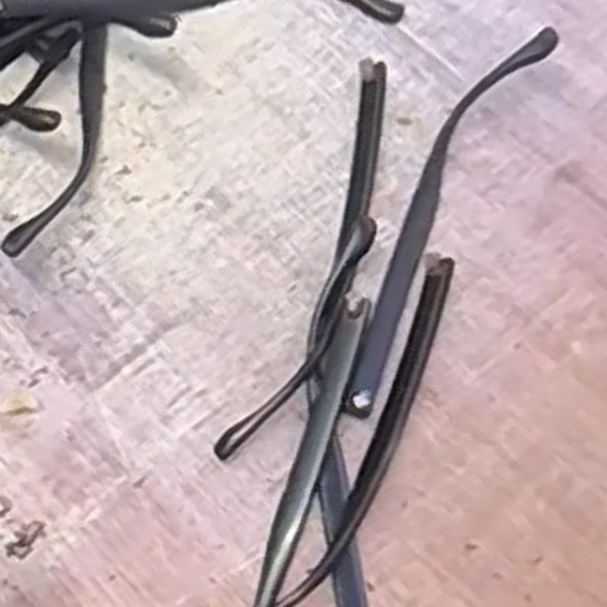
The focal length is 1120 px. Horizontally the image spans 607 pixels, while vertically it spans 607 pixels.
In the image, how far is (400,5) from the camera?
0.385 meters

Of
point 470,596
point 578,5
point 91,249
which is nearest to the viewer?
point 470,596

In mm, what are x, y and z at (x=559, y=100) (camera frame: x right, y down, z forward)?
(82, -66, 375)

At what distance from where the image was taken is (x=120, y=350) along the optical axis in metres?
0.331

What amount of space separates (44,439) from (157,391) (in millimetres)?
36

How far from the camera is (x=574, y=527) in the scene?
0.319 m

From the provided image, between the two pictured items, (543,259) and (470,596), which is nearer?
(470,596)

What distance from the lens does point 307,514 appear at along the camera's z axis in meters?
0.311

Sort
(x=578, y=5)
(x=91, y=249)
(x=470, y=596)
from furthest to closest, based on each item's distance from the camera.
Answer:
(x=578, y=5)
(x=91, y=249)
(x=470, y=596)

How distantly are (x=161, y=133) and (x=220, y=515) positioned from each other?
12.6 cm

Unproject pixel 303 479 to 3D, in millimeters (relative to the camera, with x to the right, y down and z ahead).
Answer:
(0, 49, 314)

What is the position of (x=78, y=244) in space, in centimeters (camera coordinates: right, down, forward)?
(-7.0, -1.8, 34.4)

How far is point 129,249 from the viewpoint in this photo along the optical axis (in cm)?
34.5

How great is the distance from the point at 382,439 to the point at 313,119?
10.9 cm

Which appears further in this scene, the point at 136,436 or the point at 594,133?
the point at 594,133

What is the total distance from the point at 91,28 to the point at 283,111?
0.227 feet

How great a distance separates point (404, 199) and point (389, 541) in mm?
108

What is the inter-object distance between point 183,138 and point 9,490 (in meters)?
0.126

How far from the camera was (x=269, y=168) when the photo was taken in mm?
358

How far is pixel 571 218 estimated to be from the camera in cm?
35.7

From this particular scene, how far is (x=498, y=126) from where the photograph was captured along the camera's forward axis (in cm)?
36.9

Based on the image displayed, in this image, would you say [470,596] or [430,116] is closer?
[470,596]

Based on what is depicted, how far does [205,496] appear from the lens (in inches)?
12.44
